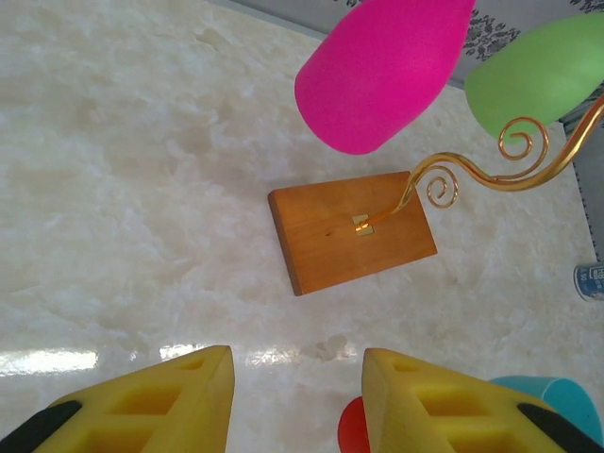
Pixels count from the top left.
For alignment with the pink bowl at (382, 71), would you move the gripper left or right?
right
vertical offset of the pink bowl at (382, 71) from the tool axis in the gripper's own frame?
up: 0.061 m
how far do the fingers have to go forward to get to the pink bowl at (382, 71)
about 0.156 m
